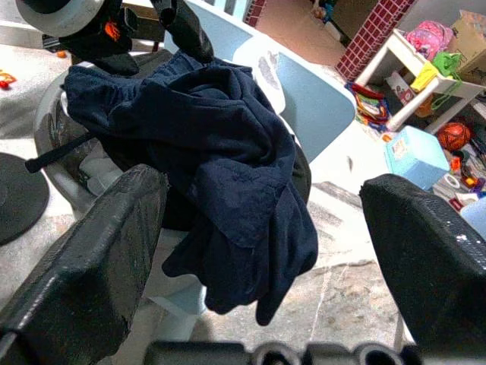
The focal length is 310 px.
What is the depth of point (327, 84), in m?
0.49
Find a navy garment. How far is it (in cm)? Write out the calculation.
Pixel: (209, 129)
Endpoints: (150, 76), (283, 296)
Size in pixels = sqrt((283 - 150)**2 + (296 - 76)**2) = 257 px
Real size ~ 21.6 cm
Distance = focal length * real size / size in pixels = 310 * 21.6 / 257 = 26.1 cm
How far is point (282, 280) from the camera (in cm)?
26.3
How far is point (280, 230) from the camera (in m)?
0.25
